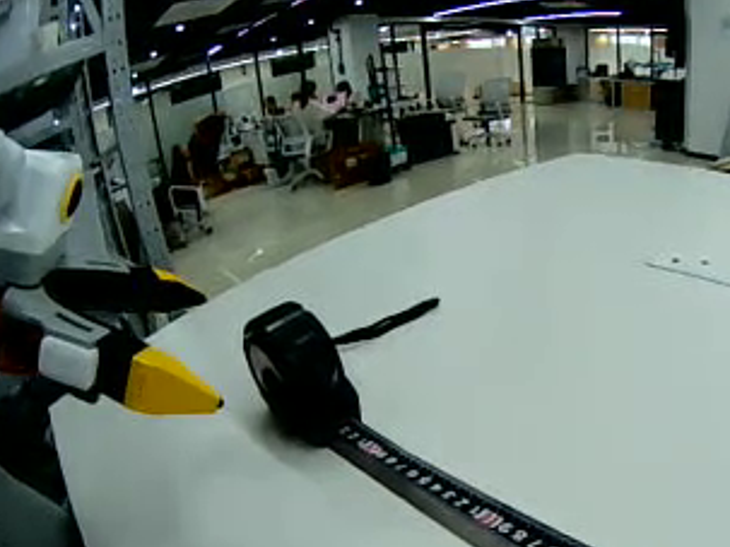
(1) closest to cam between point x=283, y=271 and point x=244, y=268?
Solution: point x=283, y=271
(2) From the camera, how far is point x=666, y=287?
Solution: 0.428m
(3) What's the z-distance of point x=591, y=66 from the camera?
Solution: 5.809m
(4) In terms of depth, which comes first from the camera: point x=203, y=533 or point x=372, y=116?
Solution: point x=203, y=533
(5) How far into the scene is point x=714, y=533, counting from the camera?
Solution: 0.181m
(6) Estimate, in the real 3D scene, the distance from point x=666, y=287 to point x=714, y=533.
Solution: 0.299m
